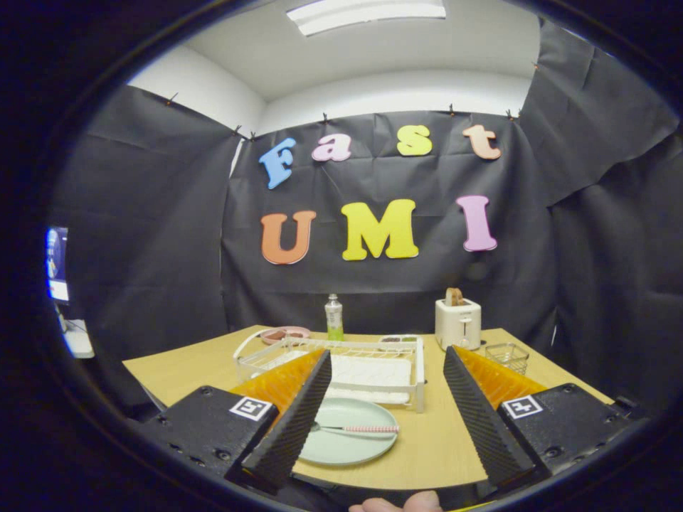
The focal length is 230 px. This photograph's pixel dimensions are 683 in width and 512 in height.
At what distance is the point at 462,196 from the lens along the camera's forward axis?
941mm

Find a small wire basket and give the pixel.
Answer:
(507, 355)

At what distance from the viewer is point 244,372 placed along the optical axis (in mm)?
406

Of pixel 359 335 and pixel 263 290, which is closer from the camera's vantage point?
pixel 359 335

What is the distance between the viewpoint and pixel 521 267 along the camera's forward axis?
817 mm

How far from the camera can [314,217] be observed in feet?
3.691

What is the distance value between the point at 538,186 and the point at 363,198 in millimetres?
923

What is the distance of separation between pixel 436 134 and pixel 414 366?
124.8 cm

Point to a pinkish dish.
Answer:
(282,331)

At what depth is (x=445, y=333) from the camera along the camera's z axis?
60.6cm

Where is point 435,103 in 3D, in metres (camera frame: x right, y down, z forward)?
(0.515, -1.135, 1.049)

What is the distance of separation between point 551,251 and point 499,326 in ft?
1.638

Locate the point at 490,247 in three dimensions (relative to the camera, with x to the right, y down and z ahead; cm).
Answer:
(66.5, -4.8, 87.7)

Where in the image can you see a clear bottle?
(334, 318)

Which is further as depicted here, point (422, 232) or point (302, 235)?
point (302, 235)

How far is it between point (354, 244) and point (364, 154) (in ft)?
1.840

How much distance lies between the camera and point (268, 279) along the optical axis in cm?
114.9

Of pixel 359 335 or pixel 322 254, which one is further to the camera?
pixel 322 254

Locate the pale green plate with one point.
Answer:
(351, 449)

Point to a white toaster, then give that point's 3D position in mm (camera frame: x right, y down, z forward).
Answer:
(459,324), at (336, 233, 578)

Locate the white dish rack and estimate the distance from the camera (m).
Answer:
[384, 366], 0.526 m

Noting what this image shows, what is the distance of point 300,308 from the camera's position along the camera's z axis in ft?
3.554

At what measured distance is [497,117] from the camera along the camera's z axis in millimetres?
887
